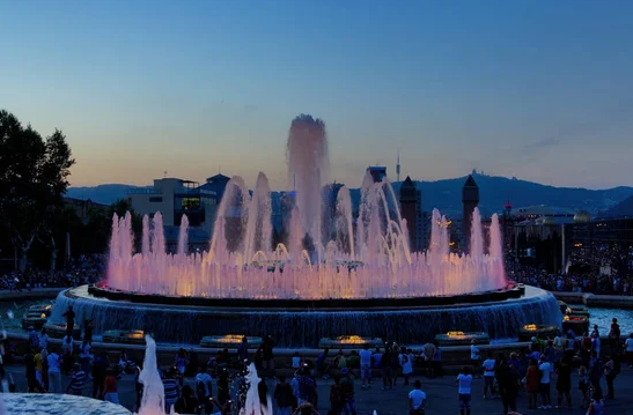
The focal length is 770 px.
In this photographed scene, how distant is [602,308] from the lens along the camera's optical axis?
39.3 meters

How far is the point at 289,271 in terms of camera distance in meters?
29.0

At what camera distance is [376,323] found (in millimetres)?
23236

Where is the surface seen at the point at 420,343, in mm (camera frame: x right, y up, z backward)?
(3177, -4167, -23446)

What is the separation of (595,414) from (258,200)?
31107 millimetres

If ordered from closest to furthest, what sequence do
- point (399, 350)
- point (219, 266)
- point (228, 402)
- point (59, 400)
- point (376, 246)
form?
point (59, 400) → point (228, 402) → point (399, 350) → point (219, 266) → point (376, 246)

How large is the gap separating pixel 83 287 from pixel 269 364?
617 inches

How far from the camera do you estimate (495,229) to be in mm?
47099

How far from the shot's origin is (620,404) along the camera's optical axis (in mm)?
16806

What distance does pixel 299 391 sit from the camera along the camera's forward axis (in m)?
15.5

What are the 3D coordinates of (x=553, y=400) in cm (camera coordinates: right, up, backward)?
(533, -434, -1728)

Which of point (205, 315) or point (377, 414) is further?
point (205, 315)

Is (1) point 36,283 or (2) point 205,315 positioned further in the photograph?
(1) point 36,283

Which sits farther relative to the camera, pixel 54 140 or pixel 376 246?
pixel 54 140

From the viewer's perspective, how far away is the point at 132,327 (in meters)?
24.2

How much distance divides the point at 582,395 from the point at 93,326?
15.4 metres

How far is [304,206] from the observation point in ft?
125

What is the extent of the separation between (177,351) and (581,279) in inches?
1283

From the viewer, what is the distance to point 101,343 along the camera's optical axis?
21.6 meters

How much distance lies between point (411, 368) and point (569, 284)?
27849 mm

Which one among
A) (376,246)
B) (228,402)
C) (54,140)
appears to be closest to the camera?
(228,402)

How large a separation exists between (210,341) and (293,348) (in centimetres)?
257

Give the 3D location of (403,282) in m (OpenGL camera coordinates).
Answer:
(3.37, -2.92, -29.82)
